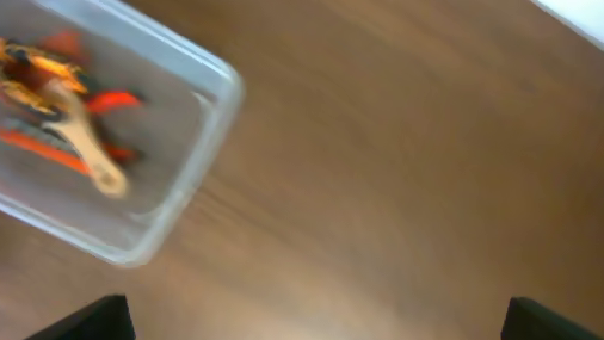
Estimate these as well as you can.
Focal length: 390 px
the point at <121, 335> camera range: 92 mm
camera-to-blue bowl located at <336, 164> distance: Not in this picture
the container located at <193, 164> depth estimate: 417 mm
